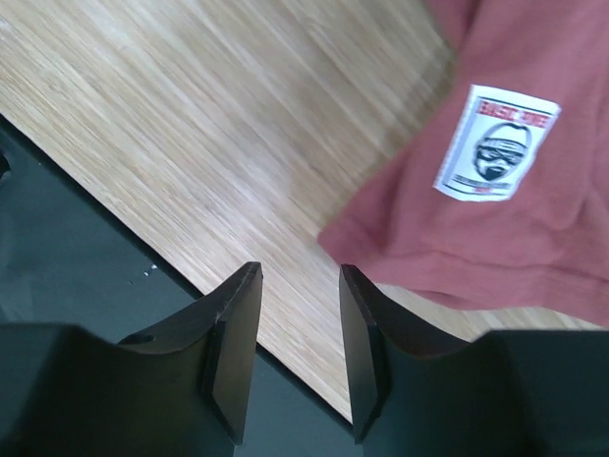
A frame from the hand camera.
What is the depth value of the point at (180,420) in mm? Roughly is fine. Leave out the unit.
62
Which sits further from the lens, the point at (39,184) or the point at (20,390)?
point at (39,184)
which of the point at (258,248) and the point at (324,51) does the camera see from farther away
point at (258,248)
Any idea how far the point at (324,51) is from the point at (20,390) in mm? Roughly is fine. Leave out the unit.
159
